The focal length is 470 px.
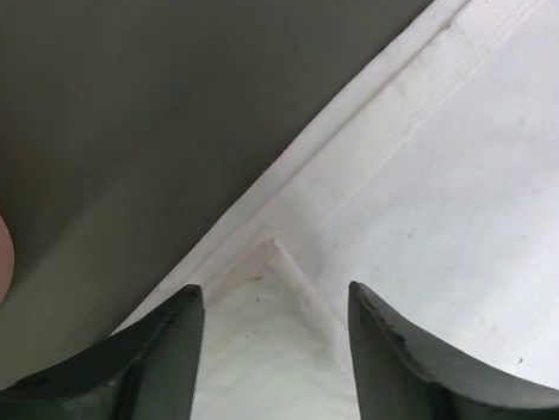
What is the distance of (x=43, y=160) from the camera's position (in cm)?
14.9

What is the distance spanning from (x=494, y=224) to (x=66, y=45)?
16.8cm

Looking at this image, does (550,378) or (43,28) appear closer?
(43,28)

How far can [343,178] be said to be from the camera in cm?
17.1

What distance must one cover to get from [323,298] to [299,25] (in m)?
0.097

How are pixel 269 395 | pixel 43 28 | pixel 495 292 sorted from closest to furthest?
pixel 43 28, pixel 269 395, pixel 495 292

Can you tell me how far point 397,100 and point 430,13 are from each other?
0.034m

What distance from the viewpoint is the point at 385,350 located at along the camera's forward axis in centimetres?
9.2

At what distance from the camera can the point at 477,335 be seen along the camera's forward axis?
0.617ft

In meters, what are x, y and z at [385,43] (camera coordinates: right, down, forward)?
(0.038, -0.059, 0.171)

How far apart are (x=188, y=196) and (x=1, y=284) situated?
6.5cm

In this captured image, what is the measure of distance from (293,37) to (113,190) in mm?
80

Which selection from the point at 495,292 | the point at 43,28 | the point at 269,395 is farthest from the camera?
the point at 495,292

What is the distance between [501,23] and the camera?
17.9cm

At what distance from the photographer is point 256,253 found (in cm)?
16.4

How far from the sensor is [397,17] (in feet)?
0.560

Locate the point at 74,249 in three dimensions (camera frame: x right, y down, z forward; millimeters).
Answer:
(-69, 13, 153)

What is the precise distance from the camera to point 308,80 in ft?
0.543

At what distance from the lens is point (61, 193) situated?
0.151 metres

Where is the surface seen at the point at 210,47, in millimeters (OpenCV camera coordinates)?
(-23, -54, 157)

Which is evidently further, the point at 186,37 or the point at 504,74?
the point at 504,74

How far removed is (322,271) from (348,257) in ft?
0.037

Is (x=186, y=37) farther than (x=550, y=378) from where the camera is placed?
No
